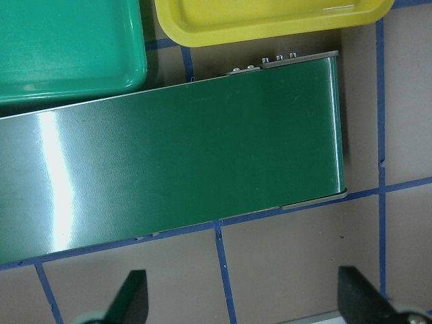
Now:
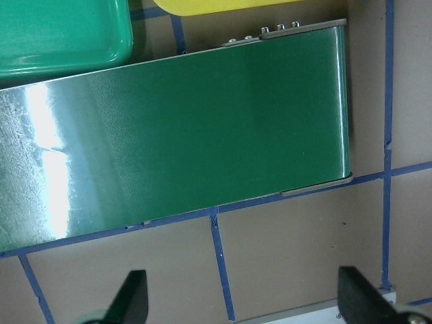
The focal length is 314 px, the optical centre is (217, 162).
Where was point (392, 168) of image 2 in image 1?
[386, 184]
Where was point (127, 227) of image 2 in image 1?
[137, 239]
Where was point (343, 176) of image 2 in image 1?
[338, 191]
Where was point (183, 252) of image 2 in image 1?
[189, 263]
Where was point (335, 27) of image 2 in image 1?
[328, 58]
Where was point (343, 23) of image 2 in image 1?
[335, 55]
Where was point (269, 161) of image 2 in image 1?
[270, 177]
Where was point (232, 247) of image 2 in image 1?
[235, 259]
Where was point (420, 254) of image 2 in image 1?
[416, 267]
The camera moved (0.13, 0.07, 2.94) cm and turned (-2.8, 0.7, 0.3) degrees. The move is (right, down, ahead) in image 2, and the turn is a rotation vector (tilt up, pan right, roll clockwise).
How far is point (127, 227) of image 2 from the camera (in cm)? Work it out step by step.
Match in image 1: (137, 239)
Lens distortion: small
Without the rotation = (137, 239) rotated by (2.8, -0.7, -0.3) degrees = (134, 224)
Disparity in x = 134 - 127 = 7 px, too small to triangulate
Depth ≈ 39.3 cm
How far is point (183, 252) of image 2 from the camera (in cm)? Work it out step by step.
Match in image 1: (189, 263)
Lens distortion: small
Without the rotation = (189, 263) rotated by (2.8, -0.7, -0.3) degrees = (186, 247)
Disparity in y = 247 - 252 = -5 px, too small to triangulate
Depth ≈ 41.6 cm
